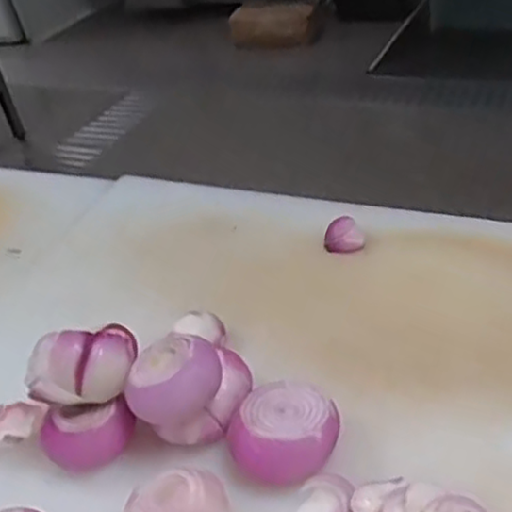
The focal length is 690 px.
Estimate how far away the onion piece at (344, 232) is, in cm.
88.5
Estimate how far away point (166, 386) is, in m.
0.598
